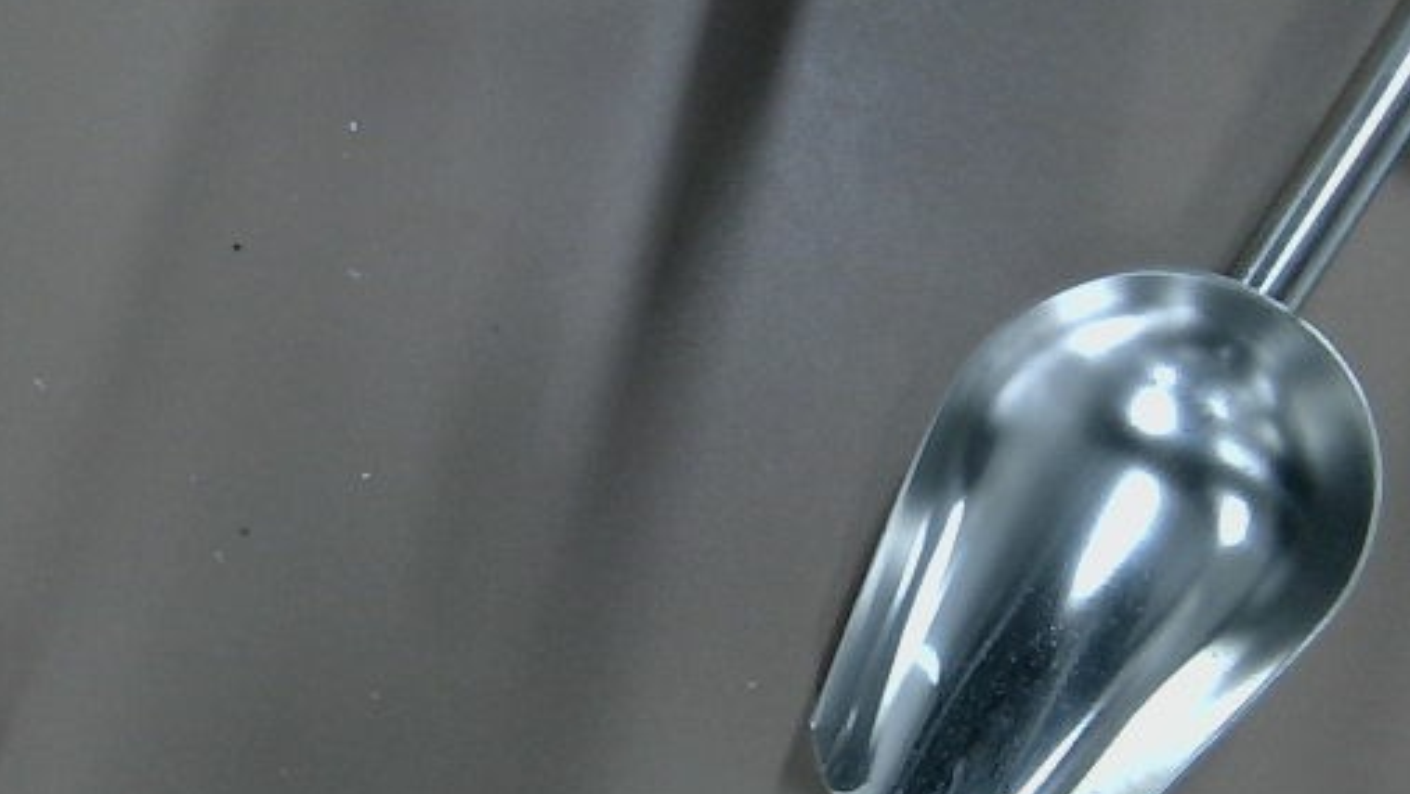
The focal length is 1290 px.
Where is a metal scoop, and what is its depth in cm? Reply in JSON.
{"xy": [1132, 519], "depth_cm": 29.5}
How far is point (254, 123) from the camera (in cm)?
33.4
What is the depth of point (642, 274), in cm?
33.0
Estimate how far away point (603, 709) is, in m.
0.317
